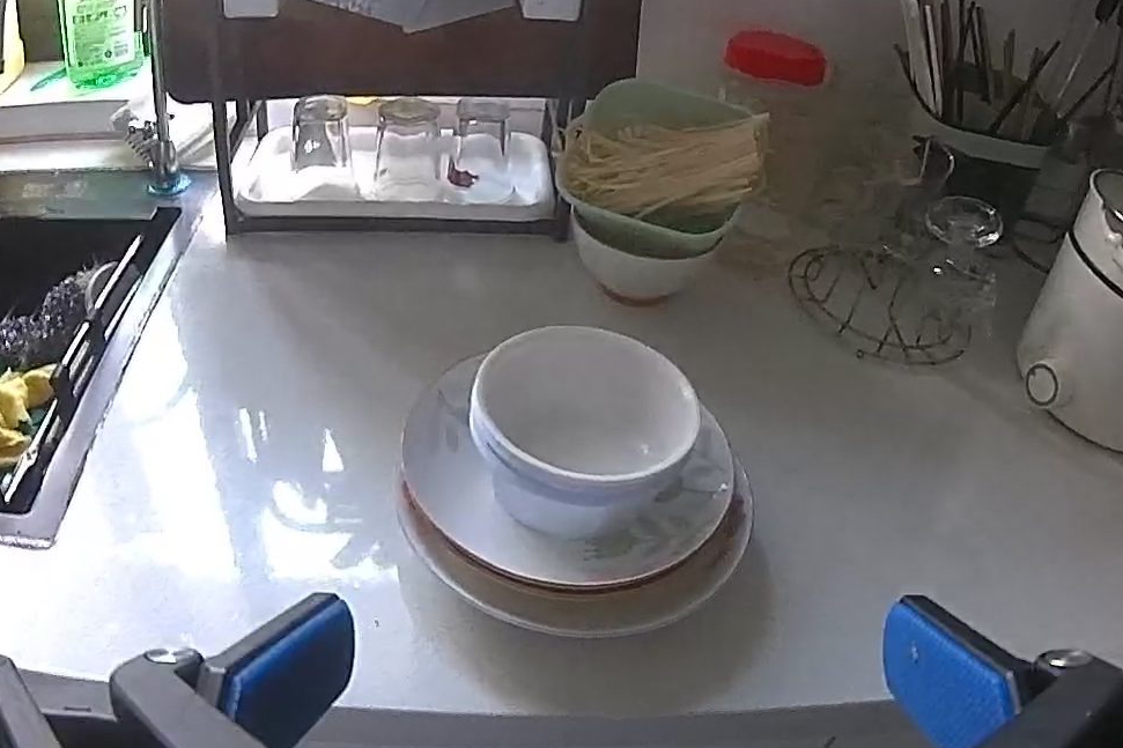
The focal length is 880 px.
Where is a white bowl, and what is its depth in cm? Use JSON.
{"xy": [632, 280], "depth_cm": 65.0}
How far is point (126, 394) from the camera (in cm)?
52.6
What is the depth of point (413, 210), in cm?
70.8
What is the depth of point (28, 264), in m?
0.679
